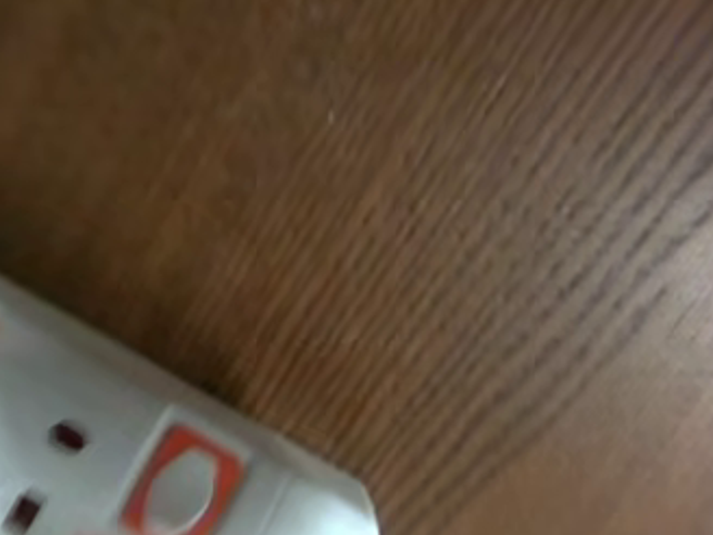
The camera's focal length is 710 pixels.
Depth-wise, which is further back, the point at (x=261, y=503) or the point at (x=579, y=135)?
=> The point at (x=579, y=135)
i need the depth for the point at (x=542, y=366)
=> 15.8 cm
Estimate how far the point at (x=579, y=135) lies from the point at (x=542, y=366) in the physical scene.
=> 4.8 cm
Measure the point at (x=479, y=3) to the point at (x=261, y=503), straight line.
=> 10.6 cm
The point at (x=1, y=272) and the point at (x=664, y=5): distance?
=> 14.3 cm
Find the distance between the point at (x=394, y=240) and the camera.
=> 15.0 cm
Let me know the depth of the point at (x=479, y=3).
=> 14.7 cm
